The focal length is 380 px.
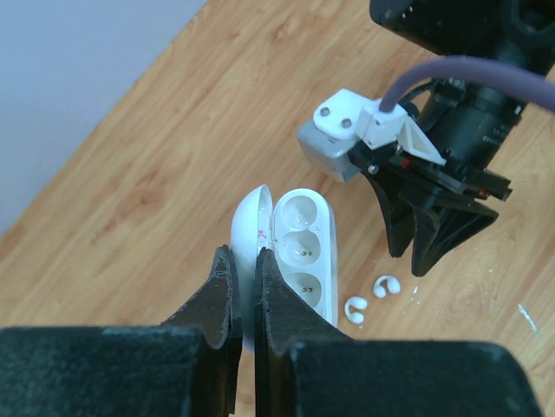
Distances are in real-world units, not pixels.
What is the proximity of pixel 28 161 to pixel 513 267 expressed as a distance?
1.991 feet

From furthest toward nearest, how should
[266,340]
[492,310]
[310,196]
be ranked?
[492,310]
[310,196]
[266,340]

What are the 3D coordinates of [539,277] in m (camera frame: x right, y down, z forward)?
(0.267, 0.071, 0.397)

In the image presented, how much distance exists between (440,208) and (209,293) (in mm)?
196

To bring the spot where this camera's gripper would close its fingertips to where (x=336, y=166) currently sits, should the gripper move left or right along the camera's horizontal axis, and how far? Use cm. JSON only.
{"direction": "right", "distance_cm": 4.4}

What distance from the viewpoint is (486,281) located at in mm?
403

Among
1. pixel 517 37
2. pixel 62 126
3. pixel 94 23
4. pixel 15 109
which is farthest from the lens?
pixel 62 126

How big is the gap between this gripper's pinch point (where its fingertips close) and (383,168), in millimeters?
153

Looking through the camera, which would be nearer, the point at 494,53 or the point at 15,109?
the point at 494,53

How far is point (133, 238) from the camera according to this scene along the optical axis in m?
0.479

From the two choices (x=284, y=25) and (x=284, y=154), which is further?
(x=284, y=25)

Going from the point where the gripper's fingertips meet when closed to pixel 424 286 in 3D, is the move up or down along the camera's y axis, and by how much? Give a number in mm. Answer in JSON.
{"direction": "down", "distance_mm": 64}

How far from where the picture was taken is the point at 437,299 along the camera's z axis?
40.3 centimetres

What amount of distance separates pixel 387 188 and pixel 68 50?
0.433 m

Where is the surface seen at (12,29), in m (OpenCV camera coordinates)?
(-0.296, -0.200, 0.398)

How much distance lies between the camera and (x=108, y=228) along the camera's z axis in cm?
48.9

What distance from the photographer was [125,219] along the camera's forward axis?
0.490 m

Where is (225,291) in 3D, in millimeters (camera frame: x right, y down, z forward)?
(-14, 22, 97)

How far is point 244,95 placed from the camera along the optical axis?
0.531 metres

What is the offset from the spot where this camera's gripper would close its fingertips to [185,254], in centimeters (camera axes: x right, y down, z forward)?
(-10.4, 3.8, 31.3)

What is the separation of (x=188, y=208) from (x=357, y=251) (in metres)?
0.218

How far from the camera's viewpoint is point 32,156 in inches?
19.32

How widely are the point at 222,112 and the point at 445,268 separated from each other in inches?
13.57

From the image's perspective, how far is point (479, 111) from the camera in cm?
23.9

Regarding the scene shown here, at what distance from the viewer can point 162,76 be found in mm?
567

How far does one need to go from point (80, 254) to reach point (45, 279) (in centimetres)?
5.7

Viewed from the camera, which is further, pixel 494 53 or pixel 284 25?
pixel 284 25
